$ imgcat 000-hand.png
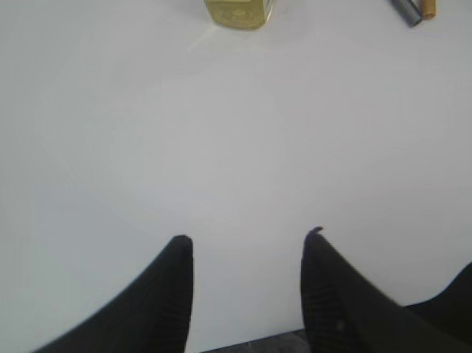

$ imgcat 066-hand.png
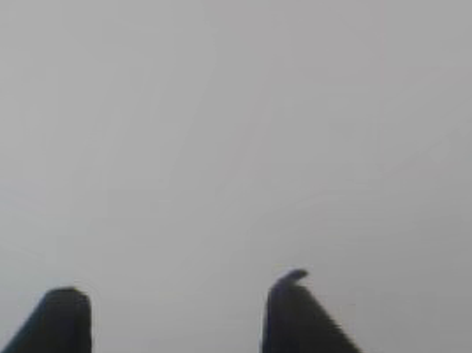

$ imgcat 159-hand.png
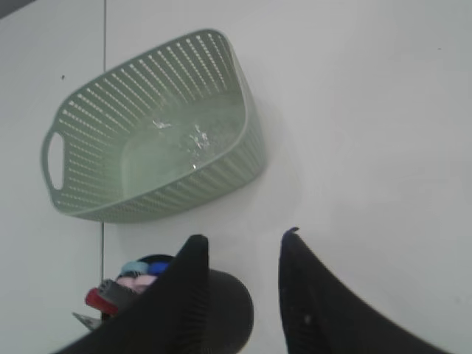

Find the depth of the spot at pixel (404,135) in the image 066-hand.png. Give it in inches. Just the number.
14.4
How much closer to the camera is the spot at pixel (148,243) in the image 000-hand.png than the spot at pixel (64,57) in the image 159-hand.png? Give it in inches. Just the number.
8.8
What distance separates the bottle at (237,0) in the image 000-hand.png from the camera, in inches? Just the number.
13.6
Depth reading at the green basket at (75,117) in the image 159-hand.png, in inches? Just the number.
16.1
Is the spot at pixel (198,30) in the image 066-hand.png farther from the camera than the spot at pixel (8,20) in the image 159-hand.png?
no
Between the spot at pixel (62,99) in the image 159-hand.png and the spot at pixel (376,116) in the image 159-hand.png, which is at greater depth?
spot at pixel (62,99) in the image 159-hand.png
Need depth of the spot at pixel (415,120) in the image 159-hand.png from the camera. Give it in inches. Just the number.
13.1
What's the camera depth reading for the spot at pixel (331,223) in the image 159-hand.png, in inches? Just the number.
12.9
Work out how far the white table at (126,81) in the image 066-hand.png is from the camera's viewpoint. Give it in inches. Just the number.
14.4
